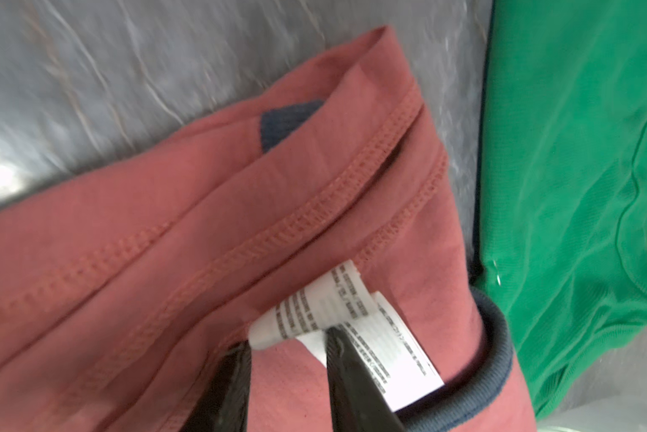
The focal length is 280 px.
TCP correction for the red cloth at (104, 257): left: 4.5 cm; up: 4.4 cm
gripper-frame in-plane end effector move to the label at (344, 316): right: 1.6 cm; up: 2.1 cm
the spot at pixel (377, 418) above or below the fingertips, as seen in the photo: below
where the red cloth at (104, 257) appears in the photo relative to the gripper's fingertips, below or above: above
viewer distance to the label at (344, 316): 8.3 cm
